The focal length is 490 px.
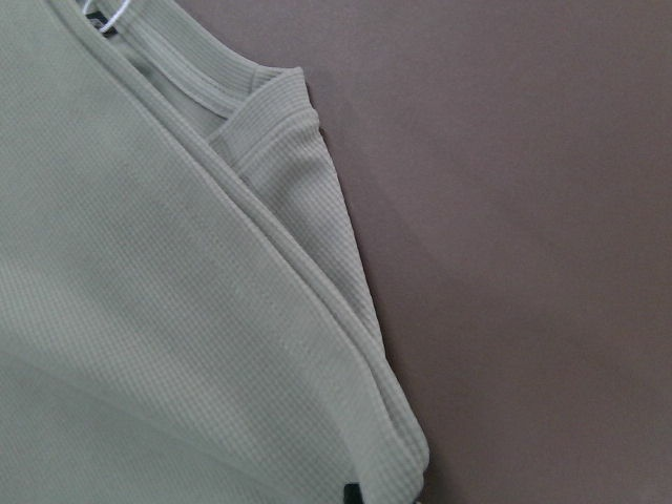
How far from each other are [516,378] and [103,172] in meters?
0.182

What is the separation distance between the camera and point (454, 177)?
0.184 m

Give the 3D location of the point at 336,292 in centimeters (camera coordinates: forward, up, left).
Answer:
(17.6, -1.5, 0.0)

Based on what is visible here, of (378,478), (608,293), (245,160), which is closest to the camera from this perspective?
(378,478)

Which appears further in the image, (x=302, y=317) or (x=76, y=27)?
(x=76, y=27)

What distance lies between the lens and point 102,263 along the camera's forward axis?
7.71 inches

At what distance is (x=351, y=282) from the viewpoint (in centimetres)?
18.3

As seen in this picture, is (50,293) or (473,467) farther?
(50,293)

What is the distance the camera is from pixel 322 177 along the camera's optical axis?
0.624 ft

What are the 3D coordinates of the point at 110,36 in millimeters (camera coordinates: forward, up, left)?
(209, 92, 98)

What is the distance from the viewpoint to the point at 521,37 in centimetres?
18.4

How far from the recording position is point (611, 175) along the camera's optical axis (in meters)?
0.175

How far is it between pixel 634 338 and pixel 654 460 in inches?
1.65

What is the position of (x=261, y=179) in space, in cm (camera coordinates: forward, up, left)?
(19.1, 2.8, 3.0)

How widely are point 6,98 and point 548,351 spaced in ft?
0.817

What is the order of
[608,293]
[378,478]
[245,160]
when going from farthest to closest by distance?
[245,160] > [608,293] > [378,478]

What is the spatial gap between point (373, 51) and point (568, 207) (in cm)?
9.5

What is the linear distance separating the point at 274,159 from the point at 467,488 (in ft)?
0.467

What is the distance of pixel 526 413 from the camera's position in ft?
0.571

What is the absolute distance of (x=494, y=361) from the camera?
17.7cm

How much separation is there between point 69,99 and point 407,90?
0.144m

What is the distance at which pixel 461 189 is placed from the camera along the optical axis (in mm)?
183

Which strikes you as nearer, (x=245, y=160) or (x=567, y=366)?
(x=567, y=366)
